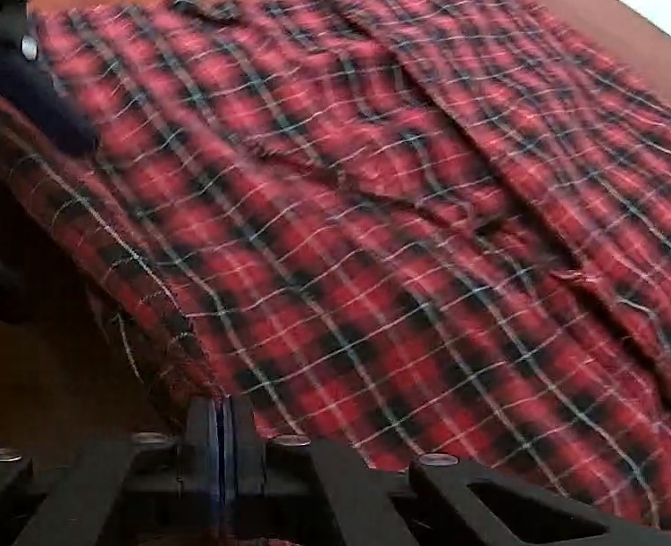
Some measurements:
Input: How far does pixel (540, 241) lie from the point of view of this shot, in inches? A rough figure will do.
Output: about 13 inches
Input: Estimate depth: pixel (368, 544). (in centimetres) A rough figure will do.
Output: about 7 centimetres
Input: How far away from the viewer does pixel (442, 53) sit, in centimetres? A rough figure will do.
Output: about 42 centimetres
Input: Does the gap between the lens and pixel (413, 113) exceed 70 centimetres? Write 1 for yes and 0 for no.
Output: 0
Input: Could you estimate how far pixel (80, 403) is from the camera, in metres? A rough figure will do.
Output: about 0.22 metres
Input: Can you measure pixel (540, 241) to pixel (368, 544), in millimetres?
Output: about 284 millimetres
